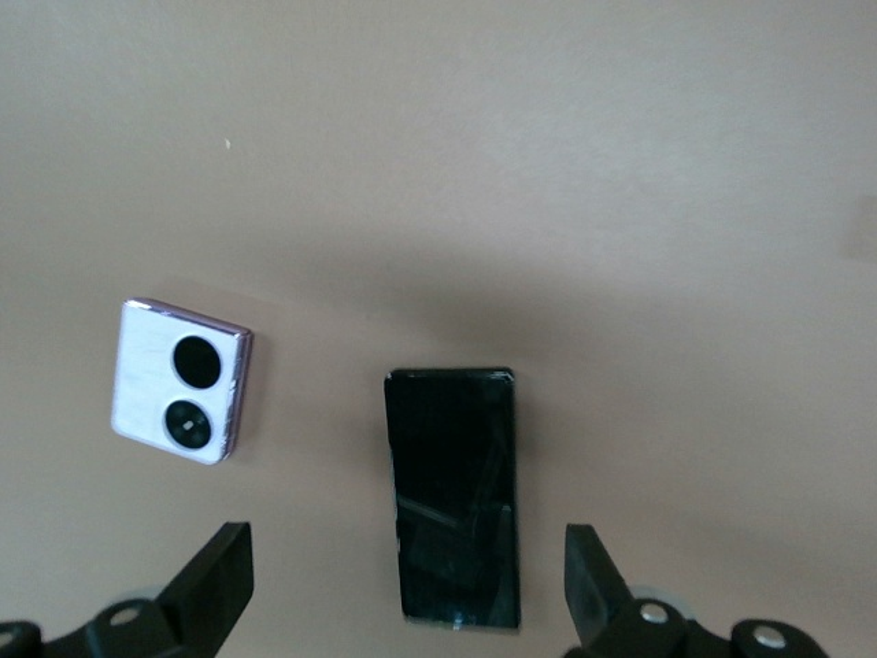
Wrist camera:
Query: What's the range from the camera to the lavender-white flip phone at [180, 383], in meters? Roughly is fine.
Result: about 0.31 m
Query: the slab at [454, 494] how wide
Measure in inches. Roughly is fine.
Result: about 3 in
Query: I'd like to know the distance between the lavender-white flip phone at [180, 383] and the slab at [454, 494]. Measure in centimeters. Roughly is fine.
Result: about 17 cm
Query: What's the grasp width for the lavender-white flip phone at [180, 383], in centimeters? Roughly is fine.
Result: about 8 cm
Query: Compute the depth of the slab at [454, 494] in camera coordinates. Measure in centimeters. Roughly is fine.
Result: about 30 cm
